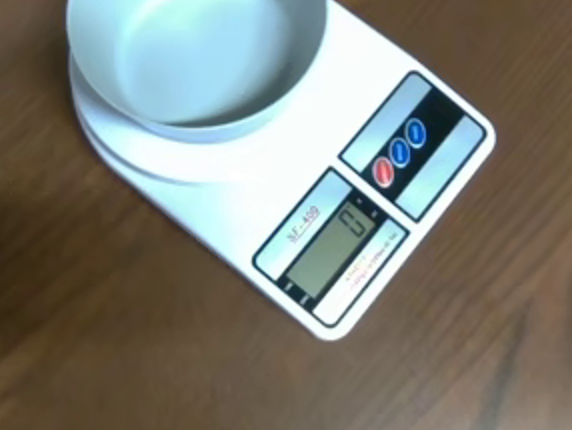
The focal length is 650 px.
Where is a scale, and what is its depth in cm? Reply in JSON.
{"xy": [311, 199], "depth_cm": 34.2}
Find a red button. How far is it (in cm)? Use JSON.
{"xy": [383, 169], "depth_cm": 34.9}
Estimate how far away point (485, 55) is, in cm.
38.5
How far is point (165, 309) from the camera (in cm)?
35.0
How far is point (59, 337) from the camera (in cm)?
34.7
